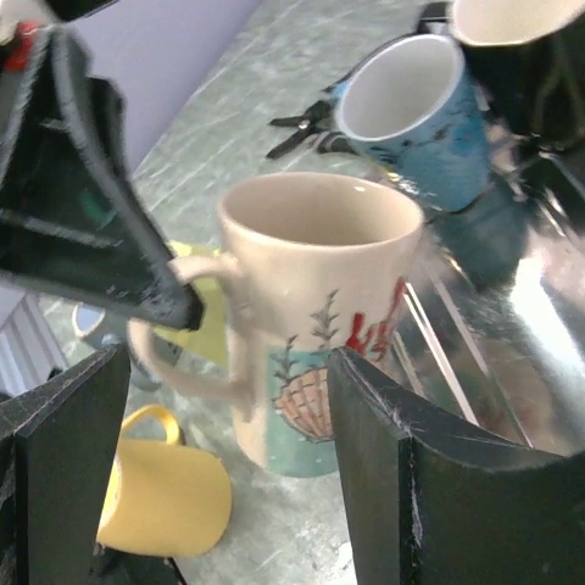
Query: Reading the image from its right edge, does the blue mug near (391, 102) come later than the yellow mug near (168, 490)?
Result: No
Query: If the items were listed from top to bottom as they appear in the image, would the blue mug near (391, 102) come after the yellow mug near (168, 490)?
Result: No
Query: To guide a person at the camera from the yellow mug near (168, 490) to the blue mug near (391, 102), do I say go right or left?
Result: Right
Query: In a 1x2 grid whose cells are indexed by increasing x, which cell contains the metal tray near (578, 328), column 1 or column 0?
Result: Column 1
